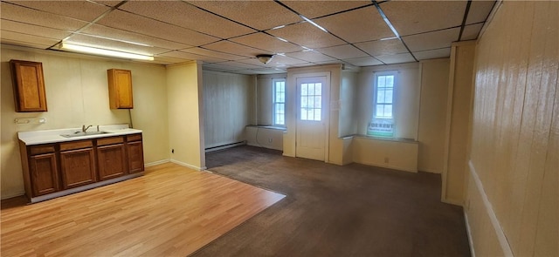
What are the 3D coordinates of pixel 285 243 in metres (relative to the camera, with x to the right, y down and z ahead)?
(0.06, 1.16, 2.43)

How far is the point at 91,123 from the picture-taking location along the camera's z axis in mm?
4355

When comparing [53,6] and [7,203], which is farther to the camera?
[7,203]

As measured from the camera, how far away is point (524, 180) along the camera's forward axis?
1061 millimetres

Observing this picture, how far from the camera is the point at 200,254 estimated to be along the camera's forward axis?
2.25 metres

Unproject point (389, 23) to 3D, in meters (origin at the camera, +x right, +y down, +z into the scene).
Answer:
(1.06, -1.02, 2.32)

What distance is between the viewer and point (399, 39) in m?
2.97

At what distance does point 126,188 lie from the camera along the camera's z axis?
12.9 ft

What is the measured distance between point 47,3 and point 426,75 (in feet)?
17.7

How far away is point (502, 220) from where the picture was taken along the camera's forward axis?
1.36 m

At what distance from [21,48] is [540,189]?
557 cm

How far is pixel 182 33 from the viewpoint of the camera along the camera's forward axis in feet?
8.93

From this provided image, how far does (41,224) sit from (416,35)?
4876 mm

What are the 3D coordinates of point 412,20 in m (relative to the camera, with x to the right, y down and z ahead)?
(1.23, -1.00, 2.23)

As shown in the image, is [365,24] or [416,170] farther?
[416,170]

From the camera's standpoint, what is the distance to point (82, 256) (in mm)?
2236

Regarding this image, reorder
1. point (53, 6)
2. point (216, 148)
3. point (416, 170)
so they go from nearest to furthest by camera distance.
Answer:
point (53, 6)
point (416, 170)
point (216, 148)

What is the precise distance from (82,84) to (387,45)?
4996 millimetres

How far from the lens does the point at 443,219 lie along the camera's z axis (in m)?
2.89

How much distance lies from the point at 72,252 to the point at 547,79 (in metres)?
3.55

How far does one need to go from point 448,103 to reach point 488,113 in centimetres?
156

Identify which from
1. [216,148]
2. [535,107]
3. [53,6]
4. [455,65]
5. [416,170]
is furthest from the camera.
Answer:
[216,148]
